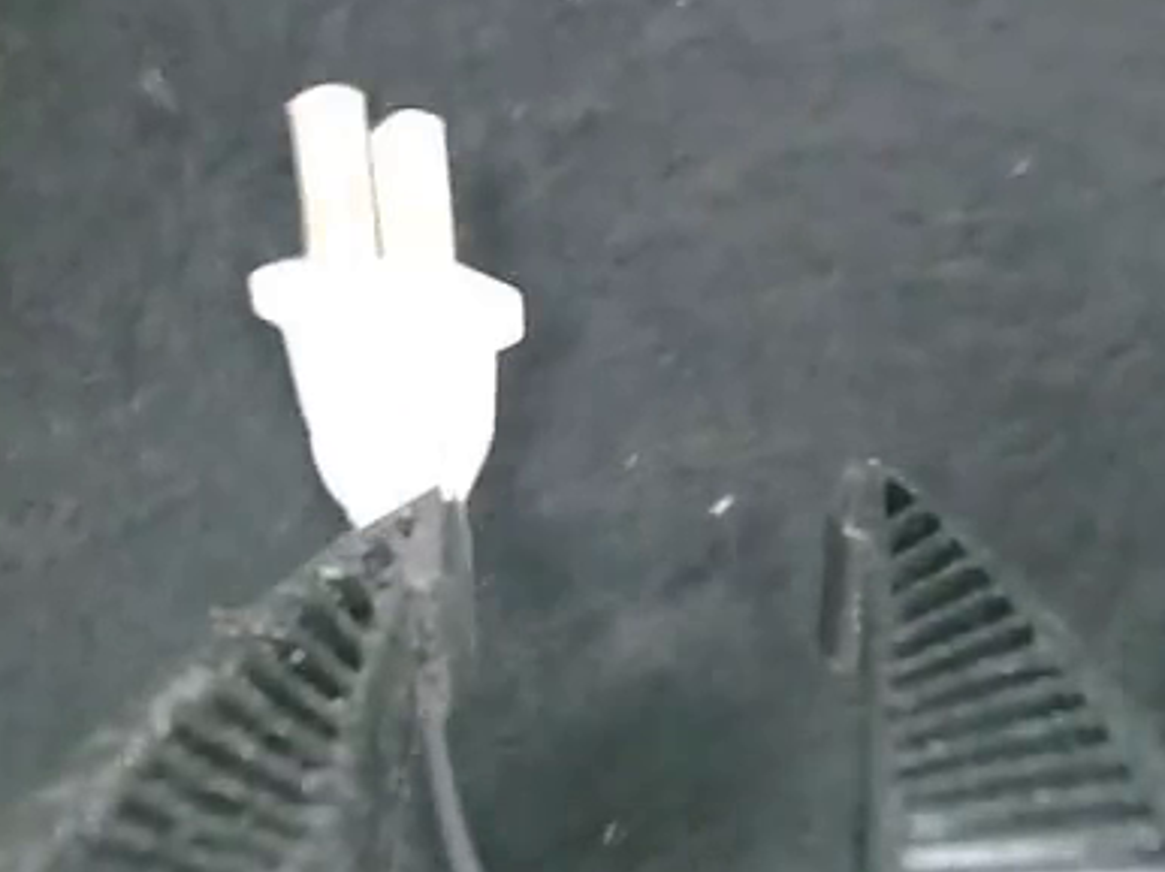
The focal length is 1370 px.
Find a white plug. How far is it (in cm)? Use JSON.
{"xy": [399, 330], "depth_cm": 12.0}
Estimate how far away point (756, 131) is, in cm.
12.6
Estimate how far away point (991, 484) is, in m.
0.140
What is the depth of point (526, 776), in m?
0.141
